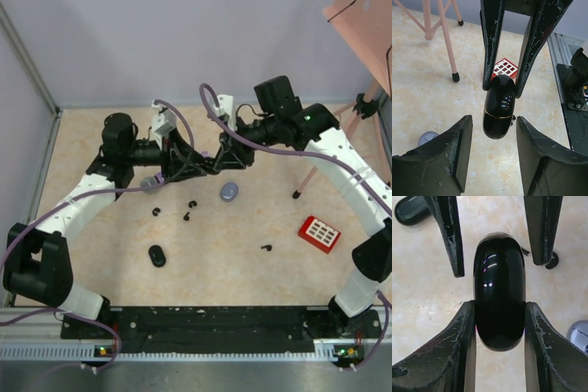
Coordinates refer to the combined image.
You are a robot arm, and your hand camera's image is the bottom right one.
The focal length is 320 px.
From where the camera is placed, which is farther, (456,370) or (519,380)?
(519,380)

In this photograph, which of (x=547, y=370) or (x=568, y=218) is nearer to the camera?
(x=547, y=370)

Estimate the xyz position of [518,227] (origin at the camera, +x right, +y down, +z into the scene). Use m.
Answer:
(0.039, -0.089, 0.430)

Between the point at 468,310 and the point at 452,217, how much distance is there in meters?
0.040

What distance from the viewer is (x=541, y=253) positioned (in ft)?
0.508

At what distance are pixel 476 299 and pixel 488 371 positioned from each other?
0.984ft

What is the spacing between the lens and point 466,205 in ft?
1.449

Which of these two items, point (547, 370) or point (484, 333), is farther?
point (484, 333)

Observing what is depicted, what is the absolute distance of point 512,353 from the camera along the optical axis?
420mm

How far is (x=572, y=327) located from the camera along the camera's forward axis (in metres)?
0.396

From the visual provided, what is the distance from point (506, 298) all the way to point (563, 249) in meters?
0.305

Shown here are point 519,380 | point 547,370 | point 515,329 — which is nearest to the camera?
point 547,370

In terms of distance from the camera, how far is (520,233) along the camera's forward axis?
0.429m

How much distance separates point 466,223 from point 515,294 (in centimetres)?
32.2

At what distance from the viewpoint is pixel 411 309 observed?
1.450 ft

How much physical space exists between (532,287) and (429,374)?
35.6cm

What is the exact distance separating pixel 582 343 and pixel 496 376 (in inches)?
4.59

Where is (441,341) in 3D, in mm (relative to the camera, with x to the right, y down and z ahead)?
(-14, 14, 99)

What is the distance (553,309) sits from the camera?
0.416 meters

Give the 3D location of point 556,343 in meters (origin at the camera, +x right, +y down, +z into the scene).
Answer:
(0.020, 0.014, 0.096)

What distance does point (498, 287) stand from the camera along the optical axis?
13.4cm

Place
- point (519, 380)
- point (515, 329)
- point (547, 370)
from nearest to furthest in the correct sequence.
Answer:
point (547, 370) < point (515, 329) < point (519, 380)

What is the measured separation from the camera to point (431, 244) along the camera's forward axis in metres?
0.445
